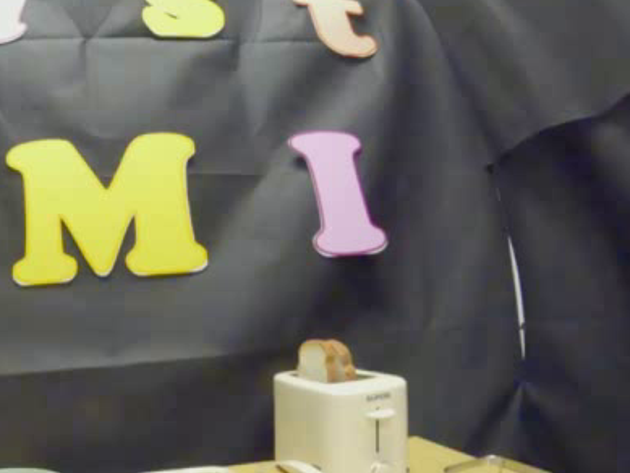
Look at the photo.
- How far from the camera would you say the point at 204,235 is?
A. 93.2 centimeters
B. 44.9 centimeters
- A
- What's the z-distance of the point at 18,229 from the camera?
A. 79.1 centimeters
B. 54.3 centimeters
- A
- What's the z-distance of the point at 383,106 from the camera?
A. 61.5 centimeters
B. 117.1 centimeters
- B
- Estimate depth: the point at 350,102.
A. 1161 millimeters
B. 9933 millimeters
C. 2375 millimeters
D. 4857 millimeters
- A
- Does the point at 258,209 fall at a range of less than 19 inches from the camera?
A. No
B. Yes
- A
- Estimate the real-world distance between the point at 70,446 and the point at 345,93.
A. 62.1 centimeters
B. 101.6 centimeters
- B
